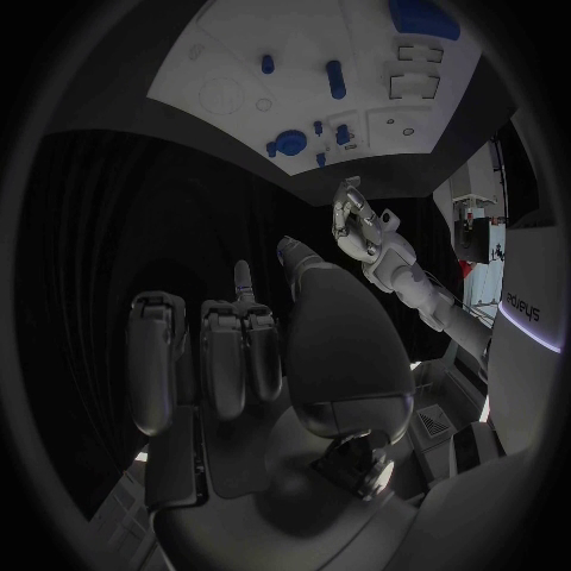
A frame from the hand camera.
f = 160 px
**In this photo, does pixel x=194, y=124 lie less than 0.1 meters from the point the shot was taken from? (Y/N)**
N

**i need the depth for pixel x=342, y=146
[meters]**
0.274 meters

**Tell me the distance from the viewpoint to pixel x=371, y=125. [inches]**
7.8 inches

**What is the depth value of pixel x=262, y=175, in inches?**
16.6 inches

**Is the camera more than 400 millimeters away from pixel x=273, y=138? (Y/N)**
N

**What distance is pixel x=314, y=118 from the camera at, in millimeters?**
209 millimeters

